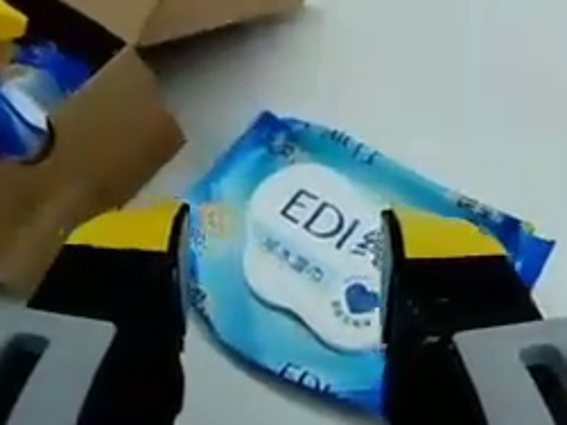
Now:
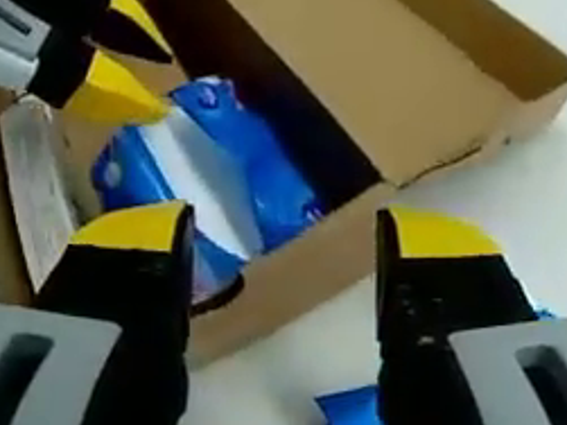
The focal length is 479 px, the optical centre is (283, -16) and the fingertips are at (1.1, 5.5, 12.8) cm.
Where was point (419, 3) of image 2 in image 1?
out of view
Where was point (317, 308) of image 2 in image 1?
[152, 179]
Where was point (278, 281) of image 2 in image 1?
[84, 134]
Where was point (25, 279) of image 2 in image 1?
out of view
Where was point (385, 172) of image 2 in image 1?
[129, 41]
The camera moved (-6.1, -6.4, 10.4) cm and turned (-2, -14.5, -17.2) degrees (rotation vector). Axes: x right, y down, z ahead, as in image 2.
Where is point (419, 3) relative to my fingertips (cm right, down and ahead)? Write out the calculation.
In image 1: out of view, so can't triangulate
Depth by eye ≈ 33.6 cm
Right of the camera ≈ 9.8 cm
Down from the camera ≈ 1.4 cm
Offset = (right, down, depth) - fingertips = (9.8, 1.4, 33.6) - (1.1, 5.5, 12.8) = (8.7, -4.1, 20.8) cm
Between the fingers? no
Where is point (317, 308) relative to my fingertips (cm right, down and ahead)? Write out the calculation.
In image 1: (152, 179)
Lens distortion: too large to triangulate
Depth by eye ≈ 19.4 cm
Right of the camera ≈ 1.6 cm
Down from the camera ≈ 15.7 cm
Offset = (right, down, depth) - fingertips = (1.6, 15.7, 19.4) - (1.1, 5.5, 12.8) = (0.5, 10.2, 6.6) cm
Between the fingers? no
